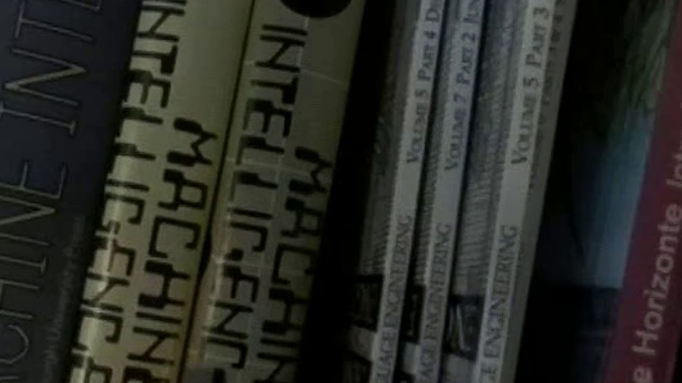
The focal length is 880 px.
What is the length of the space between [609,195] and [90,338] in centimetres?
13.0

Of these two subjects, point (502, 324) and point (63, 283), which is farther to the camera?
point (63, 283)

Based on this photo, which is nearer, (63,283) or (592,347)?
(592,347)

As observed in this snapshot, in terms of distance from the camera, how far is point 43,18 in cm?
22.0

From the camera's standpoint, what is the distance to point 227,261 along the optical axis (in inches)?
8.85

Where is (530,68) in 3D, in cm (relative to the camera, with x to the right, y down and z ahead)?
(4.2, -2.7, 20.5)

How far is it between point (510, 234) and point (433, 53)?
0.05 meters

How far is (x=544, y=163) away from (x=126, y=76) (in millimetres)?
106

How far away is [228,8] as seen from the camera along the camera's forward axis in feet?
0.76

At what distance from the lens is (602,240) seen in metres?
0.20

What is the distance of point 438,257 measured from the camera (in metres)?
0.21

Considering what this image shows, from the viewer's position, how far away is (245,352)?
223mm

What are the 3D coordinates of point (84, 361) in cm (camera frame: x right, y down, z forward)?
(-6.5, 4.3, 21.7)

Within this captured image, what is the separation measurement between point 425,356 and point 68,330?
0.09 meters

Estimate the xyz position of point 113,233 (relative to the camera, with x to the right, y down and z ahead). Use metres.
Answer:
(-0.058, 0.011, 0.221)

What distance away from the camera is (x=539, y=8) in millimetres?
208

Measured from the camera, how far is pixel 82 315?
218 mm

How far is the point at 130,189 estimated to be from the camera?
8.75 inches

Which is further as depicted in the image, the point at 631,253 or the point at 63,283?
the point at 63,283

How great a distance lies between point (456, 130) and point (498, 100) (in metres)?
0.01
